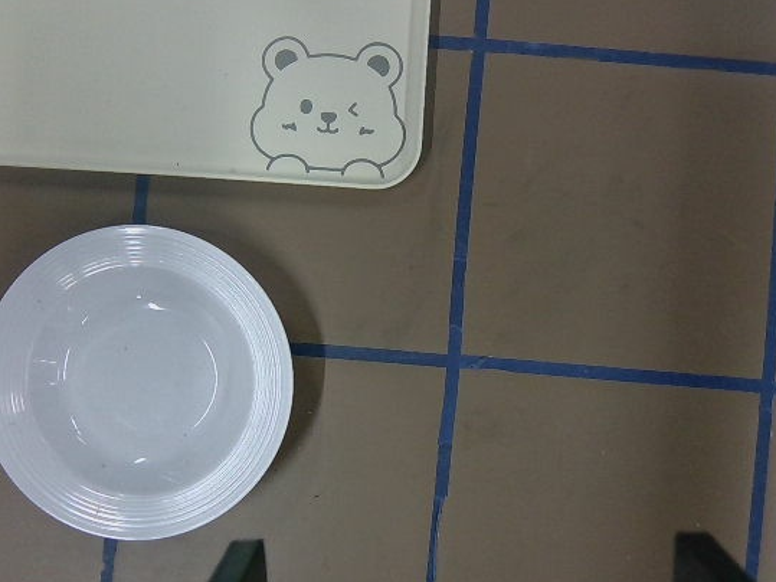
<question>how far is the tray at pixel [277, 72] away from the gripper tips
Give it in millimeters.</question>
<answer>431 mm</answer>
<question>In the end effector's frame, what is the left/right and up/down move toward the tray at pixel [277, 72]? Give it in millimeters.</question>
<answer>117 mm left, 196 mm up</answer>
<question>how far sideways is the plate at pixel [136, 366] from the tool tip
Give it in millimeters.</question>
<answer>222 mm left</answer>
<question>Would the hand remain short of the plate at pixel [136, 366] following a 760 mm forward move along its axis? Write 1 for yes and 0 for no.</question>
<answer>0</answer>
